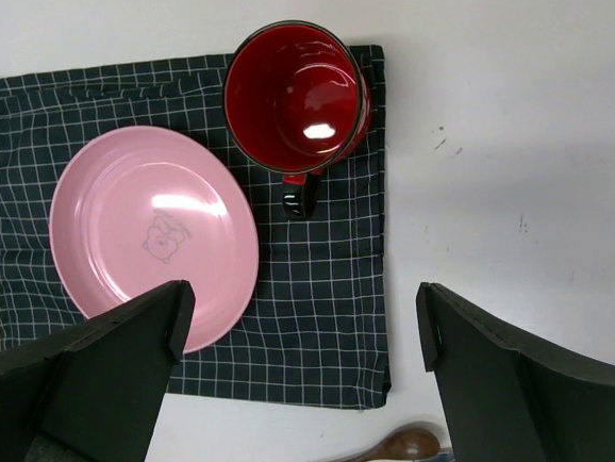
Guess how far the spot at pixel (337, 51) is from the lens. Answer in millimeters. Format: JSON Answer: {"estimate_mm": 270}
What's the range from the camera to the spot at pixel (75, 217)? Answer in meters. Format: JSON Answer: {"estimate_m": 0.389}
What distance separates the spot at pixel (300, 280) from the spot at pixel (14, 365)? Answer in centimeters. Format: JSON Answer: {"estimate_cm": 28.0}
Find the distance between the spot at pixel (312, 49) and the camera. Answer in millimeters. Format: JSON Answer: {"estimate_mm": 282}
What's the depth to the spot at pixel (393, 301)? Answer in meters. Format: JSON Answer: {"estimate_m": 0.346}
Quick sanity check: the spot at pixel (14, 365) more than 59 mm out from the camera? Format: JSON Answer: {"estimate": true}
